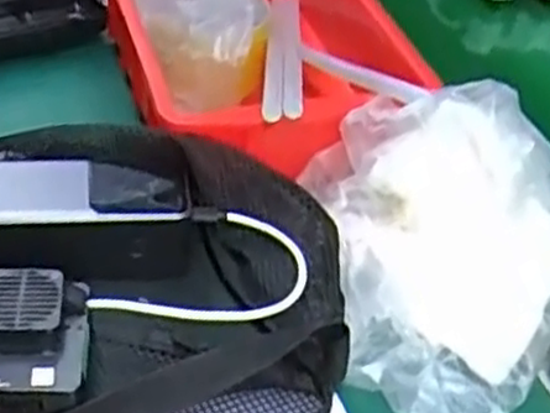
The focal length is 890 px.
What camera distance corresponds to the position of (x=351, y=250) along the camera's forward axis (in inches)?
19.56

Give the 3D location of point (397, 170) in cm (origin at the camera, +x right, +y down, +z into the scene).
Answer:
(6.9, -2.1, 52.6)

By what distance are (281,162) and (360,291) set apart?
0.104m

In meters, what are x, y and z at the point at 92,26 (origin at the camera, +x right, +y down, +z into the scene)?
(-0.142, -0.139, 0.683)

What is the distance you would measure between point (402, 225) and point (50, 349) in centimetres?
21.2

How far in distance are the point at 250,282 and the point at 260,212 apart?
0.138ft

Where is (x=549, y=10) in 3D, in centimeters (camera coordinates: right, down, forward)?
(24.0, -17.3, 83.4)

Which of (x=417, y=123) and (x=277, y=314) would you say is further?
(x=417, y=123)

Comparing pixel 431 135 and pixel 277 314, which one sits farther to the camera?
pixel 431 135

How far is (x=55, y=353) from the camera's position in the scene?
424 millimetres

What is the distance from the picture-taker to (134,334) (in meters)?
0.475

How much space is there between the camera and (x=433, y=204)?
52.2 cm

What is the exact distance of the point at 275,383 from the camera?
1.531 feet

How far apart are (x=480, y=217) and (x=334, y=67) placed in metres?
0.154

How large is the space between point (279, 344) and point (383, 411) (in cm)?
6.9

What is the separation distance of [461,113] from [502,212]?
0.060 m

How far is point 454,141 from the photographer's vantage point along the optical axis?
520 mm

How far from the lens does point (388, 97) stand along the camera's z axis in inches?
20.73

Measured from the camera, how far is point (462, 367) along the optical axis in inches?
18.85

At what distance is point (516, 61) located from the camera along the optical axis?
86.4 centimetres

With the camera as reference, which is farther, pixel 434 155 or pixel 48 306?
pixel 434 155
